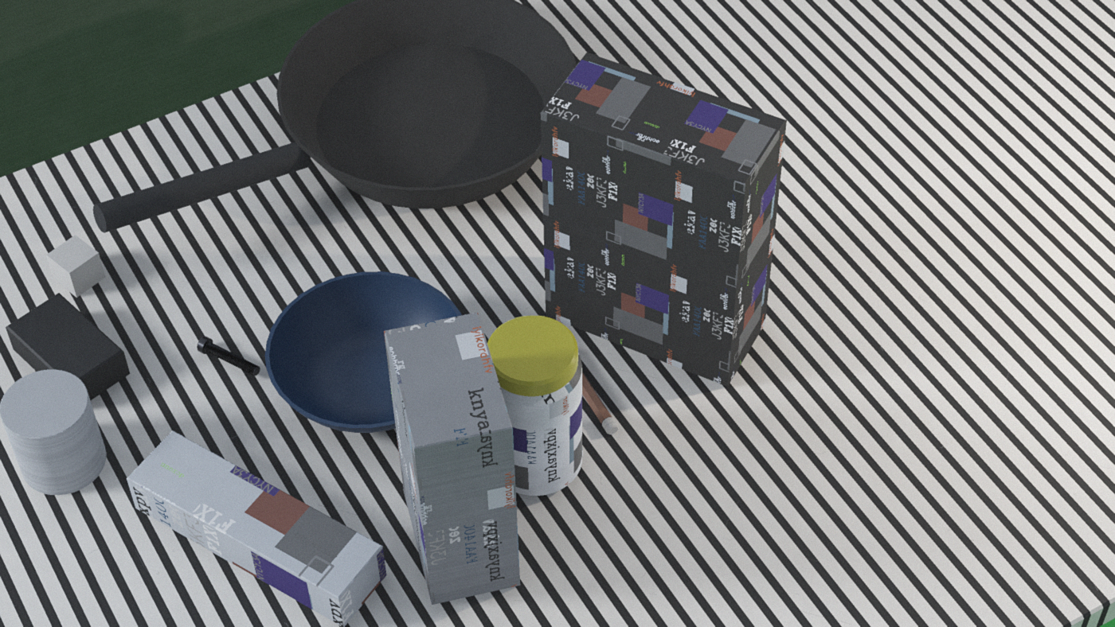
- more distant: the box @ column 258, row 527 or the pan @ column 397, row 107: The pan.
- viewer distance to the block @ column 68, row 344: 1.39 metres.
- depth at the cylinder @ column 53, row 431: 1.29 metres.
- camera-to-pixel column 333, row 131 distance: 1.56 metres.
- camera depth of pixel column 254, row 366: 1.40 metres.
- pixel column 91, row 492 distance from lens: 1.34 metres.
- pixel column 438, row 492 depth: 1.18 metres.
